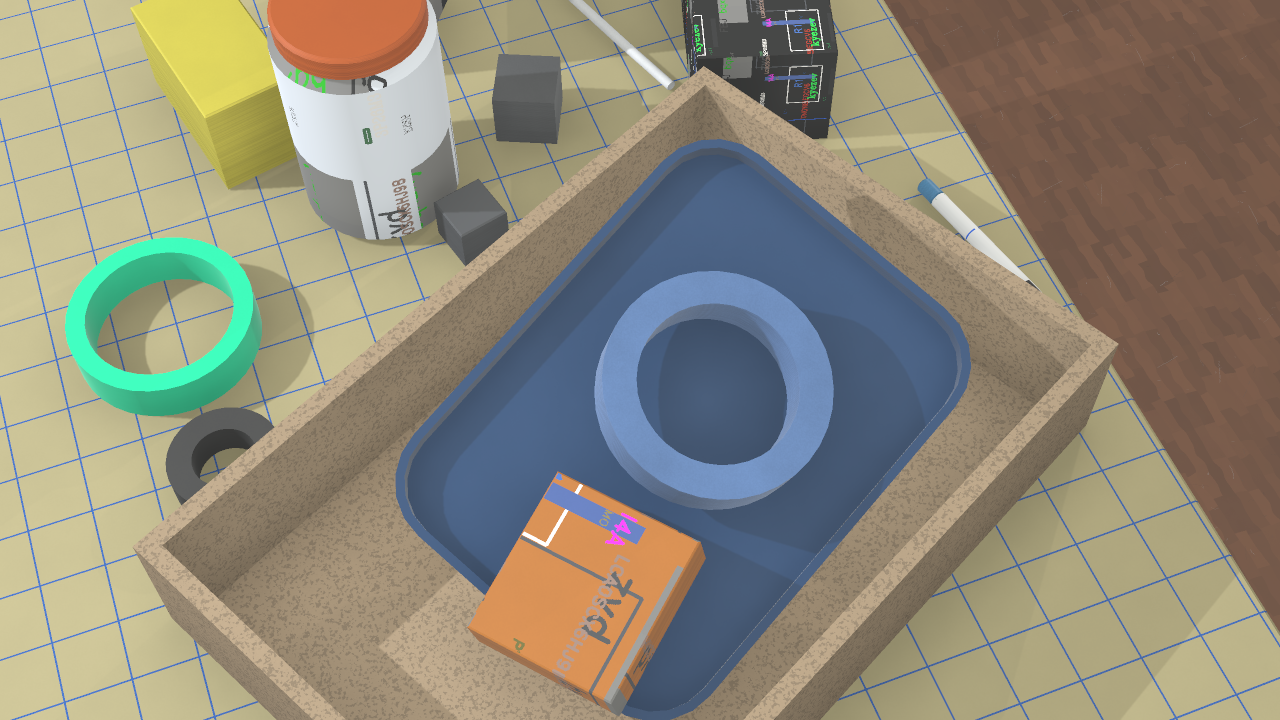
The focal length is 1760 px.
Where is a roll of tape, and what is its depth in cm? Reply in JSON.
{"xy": [142, 273], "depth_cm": 93.2}
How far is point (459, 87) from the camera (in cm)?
101.6
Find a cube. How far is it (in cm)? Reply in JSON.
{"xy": [470, 220], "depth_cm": 92.8}
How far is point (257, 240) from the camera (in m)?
0.957
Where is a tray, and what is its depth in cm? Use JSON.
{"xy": [694, 403], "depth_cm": 83.0}
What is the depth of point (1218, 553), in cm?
85.0
